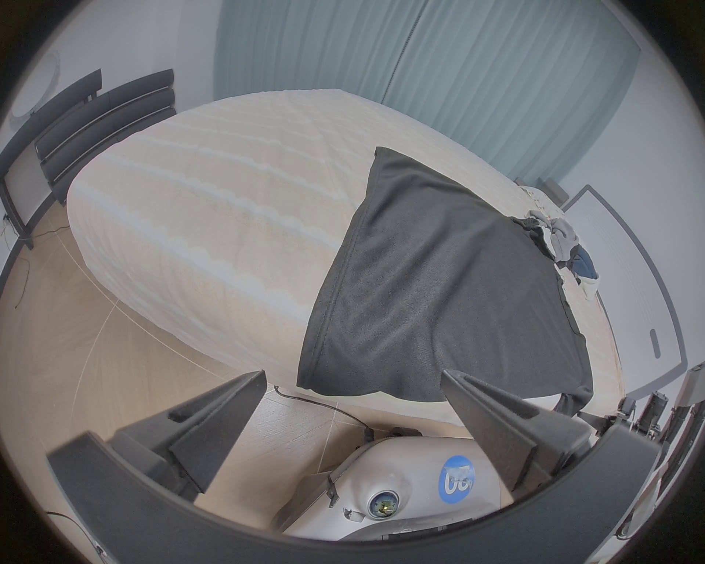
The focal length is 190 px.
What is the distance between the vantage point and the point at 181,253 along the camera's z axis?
0.441 feet

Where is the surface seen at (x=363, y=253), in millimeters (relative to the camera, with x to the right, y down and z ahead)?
(12, -28, 178)

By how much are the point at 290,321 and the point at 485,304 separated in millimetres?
214

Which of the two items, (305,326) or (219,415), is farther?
(305,326)

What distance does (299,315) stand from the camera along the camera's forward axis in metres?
0.145

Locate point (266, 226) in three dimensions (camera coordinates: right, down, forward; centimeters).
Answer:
(-8.2, -5.4, 17.1)

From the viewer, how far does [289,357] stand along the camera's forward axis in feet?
0.503

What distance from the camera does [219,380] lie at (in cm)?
41.3

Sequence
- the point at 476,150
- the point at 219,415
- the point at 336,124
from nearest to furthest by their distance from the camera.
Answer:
the point at 219,415 → the point at 336,124 → the point at 476,150

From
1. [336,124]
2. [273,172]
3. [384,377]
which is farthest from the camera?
[336,124]

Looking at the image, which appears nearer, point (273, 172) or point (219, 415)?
point (219, 415)

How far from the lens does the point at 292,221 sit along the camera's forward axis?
0.184m

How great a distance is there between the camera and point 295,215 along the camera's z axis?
0.621 feet

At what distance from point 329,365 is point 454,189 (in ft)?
1.358

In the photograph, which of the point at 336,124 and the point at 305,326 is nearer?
the point at 305,326

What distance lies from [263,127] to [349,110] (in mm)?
420

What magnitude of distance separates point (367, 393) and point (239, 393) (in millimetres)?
111

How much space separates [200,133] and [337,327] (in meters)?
0.419

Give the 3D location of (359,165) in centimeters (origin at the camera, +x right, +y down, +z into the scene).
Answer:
(1.5, -19.7, 28.9)

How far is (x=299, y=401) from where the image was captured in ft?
1.512

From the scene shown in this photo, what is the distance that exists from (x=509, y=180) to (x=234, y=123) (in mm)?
1500

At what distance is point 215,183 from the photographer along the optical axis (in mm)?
180

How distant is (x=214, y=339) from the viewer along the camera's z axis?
0.176 meters
